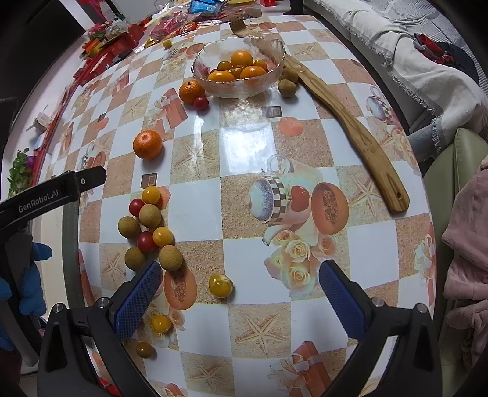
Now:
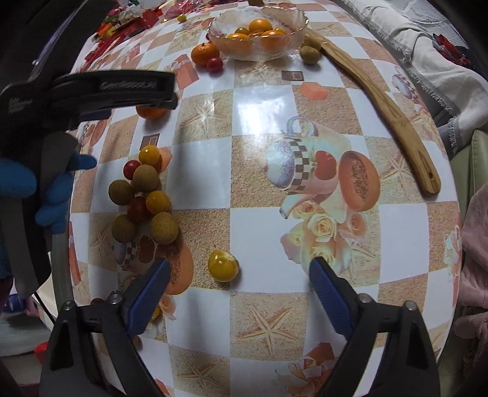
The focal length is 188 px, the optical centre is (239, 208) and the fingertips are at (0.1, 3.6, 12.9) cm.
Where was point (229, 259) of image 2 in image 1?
[225, 280]
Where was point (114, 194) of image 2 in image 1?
[123, 229]
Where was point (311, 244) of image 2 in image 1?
[289, 264]
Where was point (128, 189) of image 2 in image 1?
[136, 225]
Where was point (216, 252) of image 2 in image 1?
[214, 275]
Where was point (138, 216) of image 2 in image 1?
[146, 248]
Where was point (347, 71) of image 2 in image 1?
[322, 102]
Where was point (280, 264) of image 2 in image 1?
[265, 281]
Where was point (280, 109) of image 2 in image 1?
[261, 148]
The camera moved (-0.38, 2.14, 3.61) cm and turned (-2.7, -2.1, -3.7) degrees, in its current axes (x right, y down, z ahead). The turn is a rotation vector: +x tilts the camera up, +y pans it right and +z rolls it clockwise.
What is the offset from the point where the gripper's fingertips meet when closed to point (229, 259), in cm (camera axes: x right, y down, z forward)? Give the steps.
Same point in image 1: (225, 280)
Lens distortion: too large to triangulate
Depth ≈ 12.7 cm
Right of the camera = (x - centre x) · depth / focal length = (229 - 239) · 12.7 / 188 = -0.7 cm
Down from the camera = (y - centre y) · depth / focal length = (259 - 208) · 12.7 / 188 = 3.4 cm
Offset = (right, down, depth) - fingertips = (-0.7, 3.4, 12.7) - (0.1, 3.6, 12.9) = (-0.8, -0.2, -0.2) cm
If I closed now, would that point be between the fingertips? yes
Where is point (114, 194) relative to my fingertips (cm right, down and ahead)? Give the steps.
Same point in image 1: (123, 229)
Lens distortion: too large to triangulate
Depth ≈ 15.3 cm
Right of the camera ≈ -12.1 cm
Down from the camera ≈ -1.4 cm
Offset = (right, down, depth) - fingertips = (-12.1, -1.4, 15.3) - (0.1, 3.6, 12.9) = (-12.2, -5.0, 2.4) cm
If I closed now, would that point be between the fingertips? no
